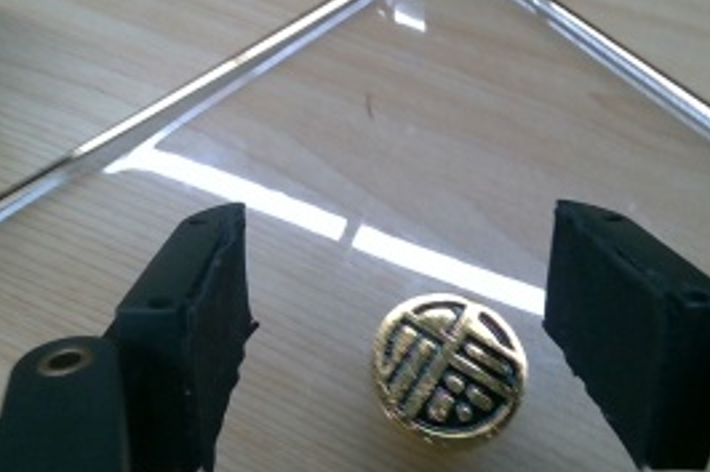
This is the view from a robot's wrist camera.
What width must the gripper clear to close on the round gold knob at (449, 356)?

1.3 inches

